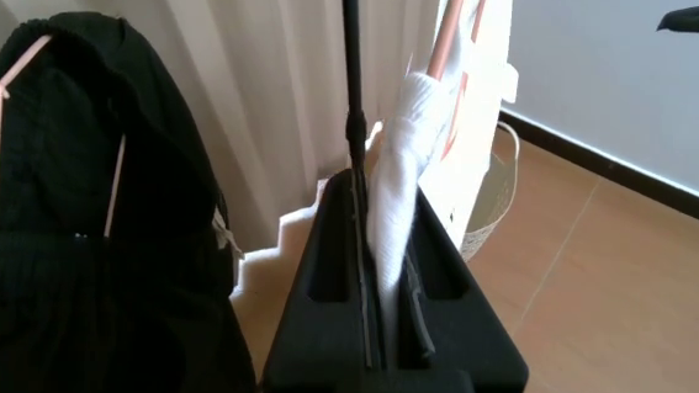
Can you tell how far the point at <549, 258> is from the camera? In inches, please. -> ~50.6 in
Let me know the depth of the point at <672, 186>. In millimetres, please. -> ~1291 mm
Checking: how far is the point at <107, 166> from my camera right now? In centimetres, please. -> ~33.8 cm
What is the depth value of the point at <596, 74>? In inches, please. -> ~42.7 in
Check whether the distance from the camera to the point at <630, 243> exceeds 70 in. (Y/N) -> N
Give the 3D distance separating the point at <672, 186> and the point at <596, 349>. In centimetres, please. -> ~60.9 cm
